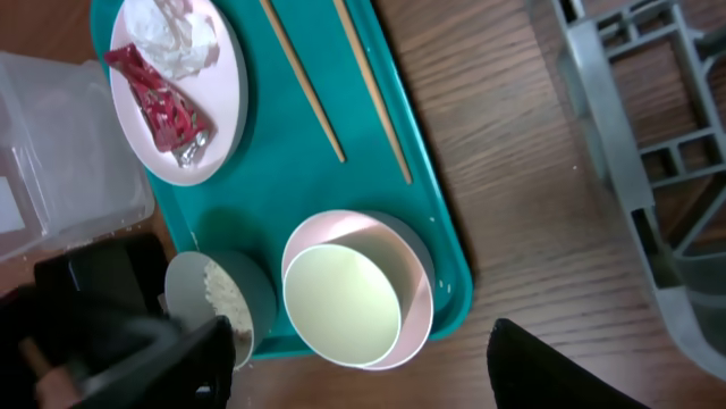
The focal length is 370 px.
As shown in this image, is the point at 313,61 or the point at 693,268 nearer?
the point at 693,268

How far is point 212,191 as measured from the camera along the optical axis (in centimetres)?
37.2

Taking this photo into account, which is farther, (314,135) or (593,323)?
(314,135)

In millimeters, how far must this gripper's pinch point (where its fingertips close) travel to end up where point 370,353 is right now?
151

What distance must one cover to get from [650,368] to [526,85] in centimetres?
19.0

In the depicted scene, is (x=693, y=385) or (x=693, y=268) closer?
(x=693, y=268)

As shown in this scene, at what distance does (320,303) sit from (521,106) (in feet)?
0.599

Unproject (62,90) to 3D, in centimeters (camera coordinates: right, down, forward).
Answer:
(-30.0, -11.4, 36.8)

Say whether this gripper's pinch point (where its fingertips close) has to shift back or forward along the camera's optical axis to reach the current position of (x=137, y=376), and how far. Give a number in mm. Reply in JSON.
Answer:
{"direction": "back", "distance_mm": 31}

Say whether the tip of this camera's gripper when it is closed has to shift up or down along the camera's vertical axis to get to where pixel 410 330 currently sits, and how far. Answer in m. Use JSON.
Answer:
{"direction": "down", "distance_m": 0.050}

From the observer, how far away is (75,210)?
35.1 centimetres

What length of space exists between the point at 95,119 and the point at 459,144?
1.249 ft

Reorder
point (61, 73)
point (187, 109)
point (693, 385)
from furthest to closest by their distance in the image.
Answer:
point (61, 73)
point (187, 109)
point (693, 385)

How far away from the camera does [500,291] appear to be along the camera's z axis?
0.259 m

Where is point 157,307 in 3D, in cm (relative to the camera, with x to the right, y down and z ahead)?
(-23.2, 11.9, 41.9)

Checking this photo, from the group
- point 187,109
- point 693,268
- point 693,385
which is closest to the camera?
point 693,268

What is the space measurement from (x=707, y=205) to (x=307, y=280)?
9.13 inches

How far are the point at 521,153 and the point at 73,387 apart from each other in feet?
0.928

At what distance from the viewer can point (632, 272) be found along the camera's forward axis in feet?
0.717

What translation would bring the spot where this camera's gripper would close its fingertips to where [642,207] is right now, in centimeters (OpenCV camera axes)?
(9.6, -3.3, 2.9)

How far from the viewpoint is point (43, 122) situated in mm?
342

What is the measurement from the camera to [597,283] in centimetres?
22.9

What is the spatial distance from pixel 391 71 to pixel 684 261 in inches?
7.90

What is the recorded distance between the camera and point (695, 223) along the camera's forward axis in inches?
7.75

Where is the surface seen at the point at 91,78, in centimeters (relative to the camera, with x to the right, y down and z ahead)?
(-29.4, -13.6, 39.9)

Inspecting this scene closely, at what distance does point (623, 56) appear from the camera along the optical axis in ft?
0.641

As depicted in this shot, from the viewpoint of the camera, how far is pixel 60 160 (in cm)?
34.8
